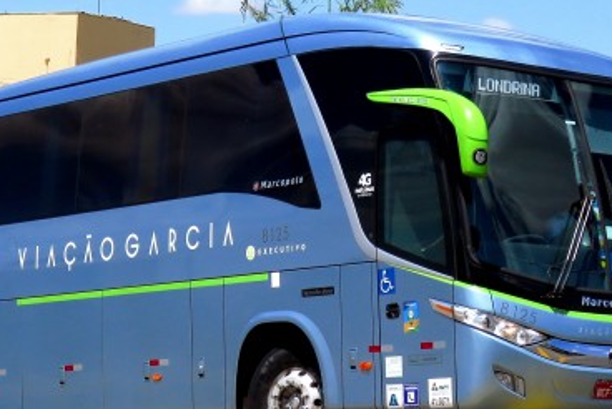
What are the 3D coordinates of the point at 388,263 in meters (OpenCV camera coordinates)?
(0.67, 0.48, 16.51)

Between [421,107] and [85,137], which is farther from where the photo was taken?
[85,137]

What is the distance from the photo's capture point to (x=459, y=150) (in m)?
15.6

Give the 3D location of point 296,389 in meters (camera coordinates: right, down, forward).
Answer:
(-0.08, 1.57, 17.29)

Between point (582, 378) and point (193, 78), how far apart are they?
4.77 m

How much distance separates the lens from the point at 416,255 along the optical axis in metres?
16.3

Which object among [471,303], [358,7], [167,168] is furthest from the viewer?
[358,7]

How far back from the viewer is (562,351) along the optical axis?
16.3 m

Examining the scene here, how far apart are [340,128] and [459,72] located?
1.09 metres

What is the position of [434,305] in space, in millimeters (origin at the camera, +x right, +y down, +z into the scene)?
(1020, 797, 16181)

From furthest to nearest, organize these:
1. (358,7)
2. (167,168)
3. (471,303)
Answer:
(358,7)
(167,168)
(471,303)

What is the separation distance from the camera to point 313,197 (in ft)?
56.1

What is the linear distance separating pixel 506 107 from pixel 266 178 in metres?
2.20

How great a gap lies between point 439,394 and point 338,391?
101 cm

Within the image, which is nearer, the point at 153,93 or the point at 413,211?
the point at 413,211

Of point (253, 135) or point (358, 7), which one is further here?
point (358, 7)

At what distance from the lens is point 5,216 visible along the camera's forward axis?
69.4 feet

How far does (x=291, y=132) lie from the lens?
57.0ft

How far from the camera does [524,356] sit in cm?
1612

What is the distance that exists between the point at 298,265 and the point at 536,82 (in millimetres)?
2517

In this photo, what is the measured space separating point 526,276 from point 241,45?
3684 mm

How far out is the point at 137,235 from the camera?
1917cm

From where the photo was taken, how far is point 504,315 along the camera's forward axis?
52.6ft
